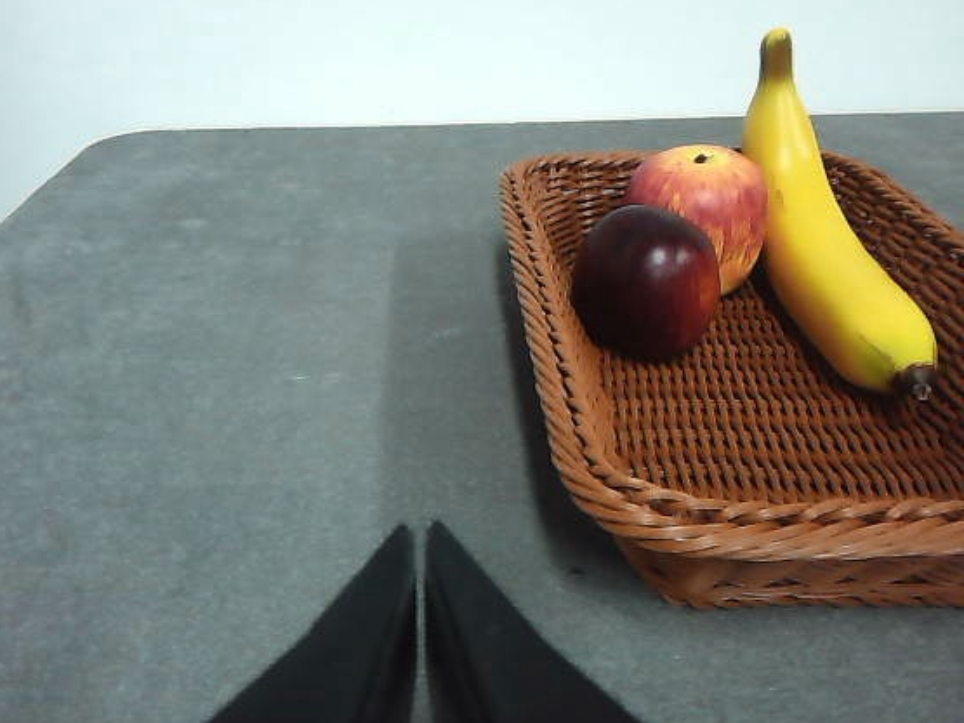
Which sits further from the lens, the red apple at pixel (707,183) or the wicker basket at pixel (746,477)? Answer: I'd go with the red apple.
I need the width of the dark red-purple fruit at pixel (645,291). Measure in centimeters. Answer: The dark red-purple fruit at pixel (645,291): about 6.2 cm.
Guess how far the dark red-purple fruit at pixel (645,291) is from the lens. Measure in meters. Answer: Looks like 0.325 m.
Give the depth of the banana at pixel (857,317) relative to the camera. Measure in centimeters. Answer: Around 31.5 cm.
